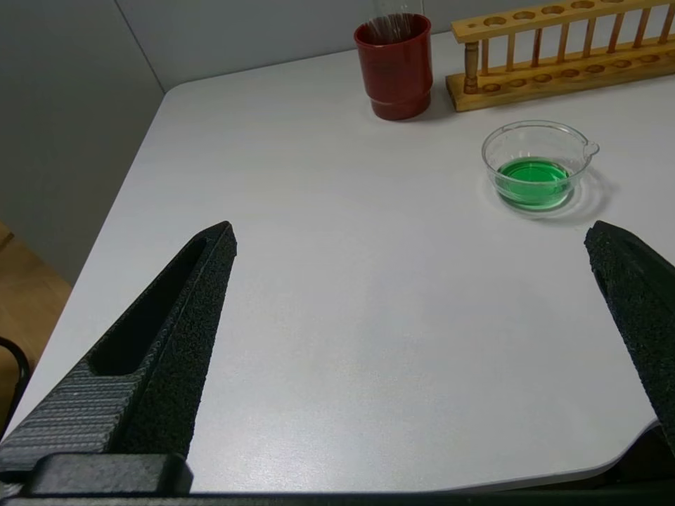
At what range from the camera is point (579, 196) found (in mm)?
371

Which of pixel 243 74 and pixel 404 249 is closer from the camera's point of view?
pixel 404 249

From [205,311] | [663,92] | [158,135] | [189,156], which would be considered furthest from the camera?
[158,135]

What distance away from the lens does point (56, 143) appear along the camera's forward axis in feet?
2.58

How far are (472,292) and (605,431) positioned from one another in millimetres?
124

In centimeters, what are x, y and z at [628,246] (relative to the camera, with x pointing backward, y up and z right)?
(-10.2, 0.2, 6.9)

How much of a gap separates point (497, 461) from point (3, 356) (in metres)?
1.70

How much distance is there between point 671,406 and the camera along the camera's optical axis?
8.2 centimetres

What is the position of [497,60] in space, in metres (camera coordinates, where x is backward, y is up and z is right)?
(-0.548, 0.241, 0.200)

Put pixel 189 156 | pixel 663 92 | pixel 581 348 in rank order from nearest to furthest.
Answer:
pixel 581 348
pixel 663 92
pixel 189 156

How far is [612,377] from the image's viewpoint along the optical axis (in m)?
0.27

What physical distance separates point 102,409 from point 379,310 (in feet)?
0.91

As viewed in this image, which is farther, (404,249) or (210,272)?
(404,249)

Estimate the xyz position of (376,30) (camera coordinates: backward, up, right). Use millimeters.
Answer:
(-490, 243, 43)

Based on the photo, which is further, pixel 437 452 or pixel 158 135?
pixel 158 135

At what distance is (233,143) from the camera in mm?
551

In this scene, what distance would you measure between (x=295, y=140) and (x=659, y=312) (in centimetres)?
47.5

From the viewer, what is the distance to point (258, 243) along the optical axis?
1.375 feet

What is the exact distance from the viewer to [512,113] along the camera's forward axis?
47.3 cm

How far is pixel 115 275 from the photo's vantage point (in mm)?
432

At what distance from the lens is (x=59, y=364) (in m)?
0.37

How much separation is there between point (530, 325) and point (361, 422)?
0.13 meters

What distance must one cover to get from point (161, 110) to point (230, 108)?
0.11 metres
